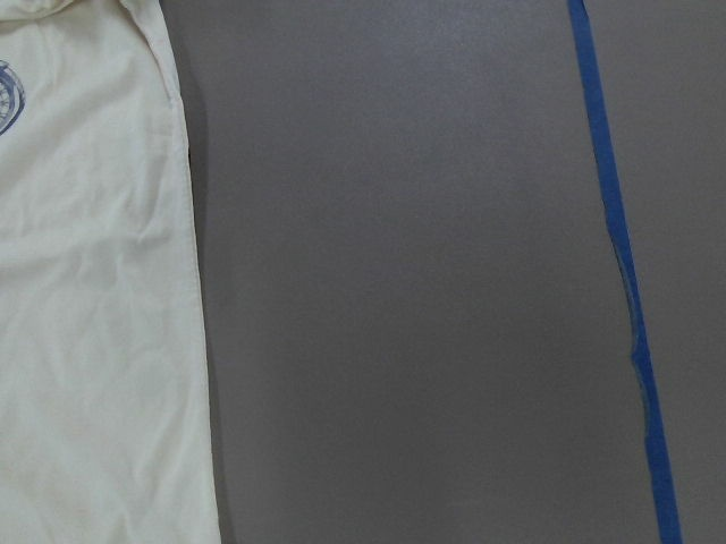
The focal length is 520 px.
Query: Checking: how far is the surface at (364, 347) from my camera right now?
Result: Depth: 270 millimeters.
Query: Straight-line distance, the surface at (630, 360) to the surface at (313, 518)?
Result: Approximately 175 millimeters.
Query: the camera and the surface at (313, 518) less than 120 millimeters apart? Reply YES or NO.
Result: NO
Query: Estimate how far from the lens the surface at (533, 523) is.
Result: I'd say 251 millimeters.
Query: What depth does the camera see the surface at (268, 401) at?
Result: Its depth is about 270 millimeters.
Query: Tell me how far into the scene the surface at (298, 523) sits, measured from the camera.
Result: 259 millimeters from the camera.
